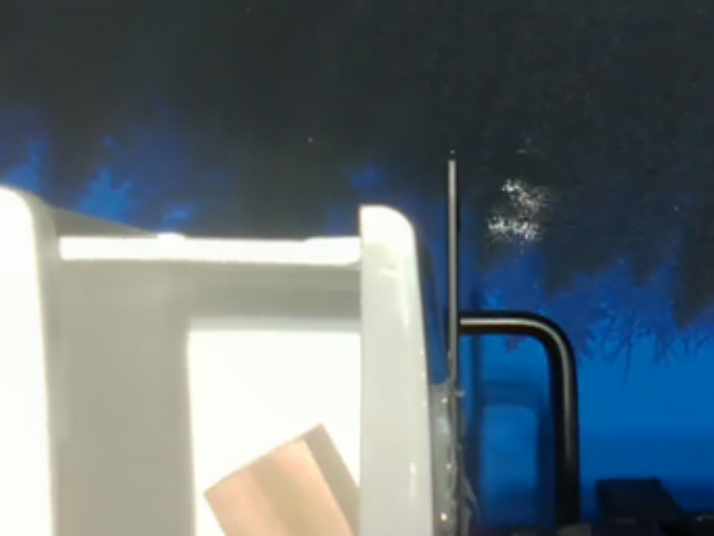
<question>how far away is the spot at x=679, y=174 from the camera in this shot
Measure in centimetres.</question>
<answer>about 36.4 cm</answer>
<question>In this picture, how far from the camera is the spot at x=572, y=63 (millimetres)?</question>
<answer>about 373 mm</answer>
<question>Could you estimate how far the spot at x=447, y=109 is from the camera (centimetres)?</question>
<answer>about 38.0 cm</answer>
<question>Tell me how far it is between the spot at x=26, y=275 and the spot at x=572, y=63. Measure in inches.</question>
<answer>about 9.8 in</answer>
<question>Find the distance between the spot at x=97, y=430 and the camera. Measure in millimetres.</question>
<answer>about 215 mm</answer>
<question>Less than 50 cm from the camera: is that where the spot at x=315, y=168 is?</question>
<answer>yes</answer>
